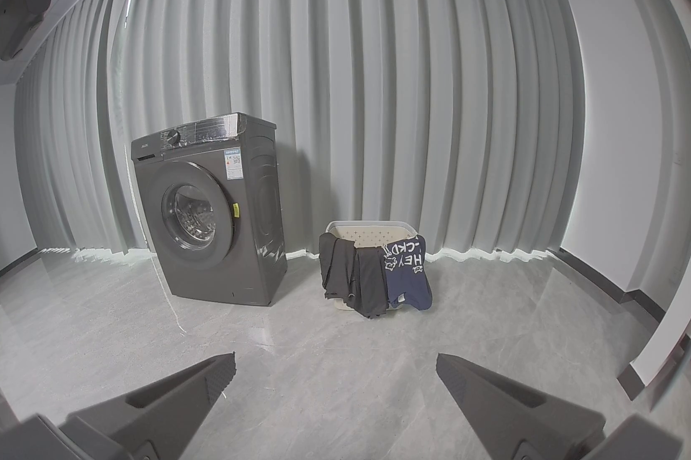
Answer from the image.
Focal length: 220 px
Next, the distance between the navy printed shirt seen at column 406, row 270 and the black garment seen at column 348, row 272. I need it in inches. 9.0 in
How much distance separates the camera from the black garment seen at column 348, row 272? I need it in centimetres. 80.8 cm
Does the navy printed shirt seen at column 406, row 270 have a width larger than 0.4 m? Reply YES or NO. NO
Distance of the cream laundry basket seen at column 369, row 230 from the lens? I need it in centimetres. 104.7 cm
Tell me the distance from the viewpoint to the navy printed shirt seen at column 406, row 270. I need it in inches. 31.8 in
